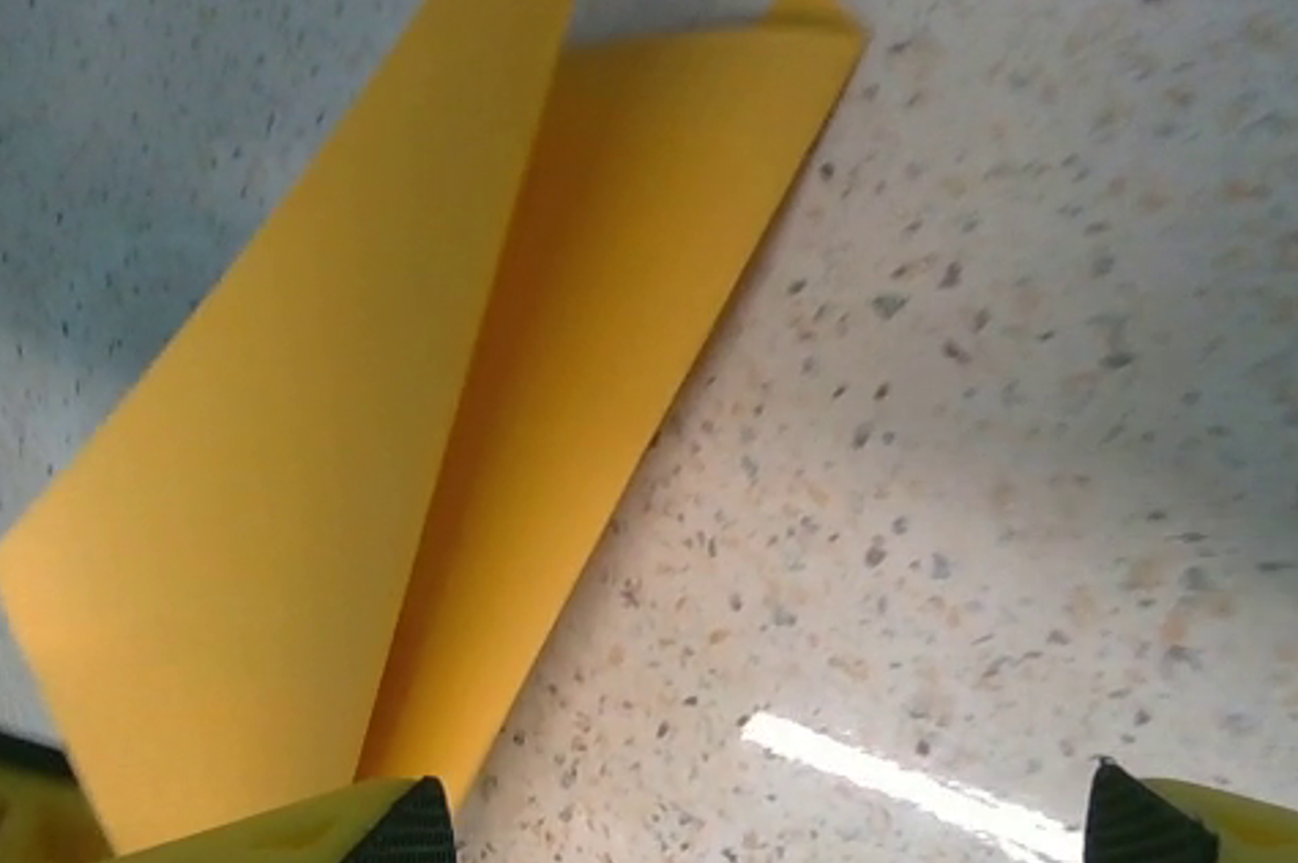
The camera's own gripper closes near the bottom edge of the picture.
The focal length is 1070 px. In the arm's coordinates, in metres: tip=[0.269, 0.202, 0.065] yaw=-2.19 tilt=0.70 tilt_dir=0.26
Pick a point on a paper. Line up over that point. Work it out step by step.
Paper: pixel (304, 550)
Going straight down, the gripper lands at: (1007, 684)
Error right in the image ≈ -0.058 m
Error up in the image ≈ 0.023 m
Image right, in the arm's axes = (cos(yaw), sin(yaw)) = (cos(-2.19), sin(-2.19)) = (-0.580, -0.814)
Image up, in the arm's axes = (-sin(yaw), cos(yaw)) = (0.814, -0.580)
Move = error right · image right + error up · image up = -0.058 · (-0.580, -0.814) + 0.023 · (0.814, -0.580) = (0.052, 0.034) m
New position = tip + move = (0.269, 0.202) + (0.052, 0.034) = (0.321, 0.236) m
Length of the move = √(0.052² + 0.034²) = 0.062 m
Lined up before moving (within 0.02 m)? 0.062 ≥ 0.02, so no
